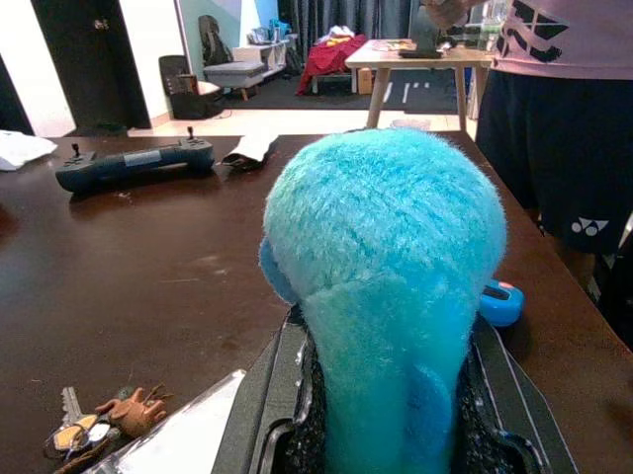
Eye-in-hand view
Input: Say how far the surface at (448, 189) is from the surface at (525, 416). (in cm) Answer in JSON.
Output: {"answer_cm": 4}
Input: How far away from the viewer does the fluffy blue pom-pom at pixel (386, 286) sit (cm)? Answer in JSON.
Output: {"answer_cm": 7}
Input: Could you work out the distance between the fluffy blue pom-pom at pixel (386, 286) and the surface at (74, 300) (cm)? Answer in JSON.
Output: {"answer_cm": 35}
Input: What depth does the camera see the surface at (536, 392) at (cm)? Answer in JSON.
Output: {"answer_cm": 7}
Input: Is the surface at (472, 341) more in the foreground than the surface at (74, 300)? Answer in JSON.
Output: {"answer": true}
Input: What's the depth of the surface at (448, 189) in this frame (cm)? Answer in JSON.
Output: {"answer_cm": 8}
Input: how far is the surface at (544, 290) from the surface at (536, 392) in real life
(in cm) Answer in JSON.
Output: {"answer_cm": 29}
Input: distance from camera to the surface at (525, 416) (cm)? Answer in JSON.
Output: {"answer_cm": 7}
